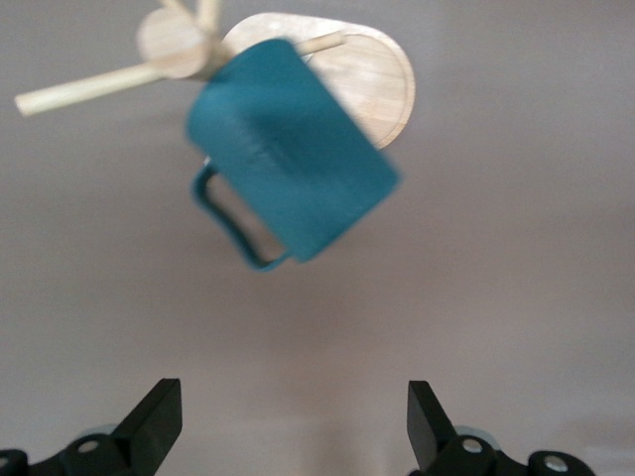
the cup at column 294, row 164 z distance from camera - 19 cm
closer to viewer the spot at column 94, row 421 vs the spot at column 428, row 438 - the spot at column 428, row 438
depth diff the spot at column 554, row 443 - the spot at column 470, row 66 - 23 cm
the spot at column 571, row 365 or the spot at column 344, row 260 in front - the spot at column 344, row 260
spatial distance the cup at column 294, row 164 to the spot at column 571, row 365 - 62 cm
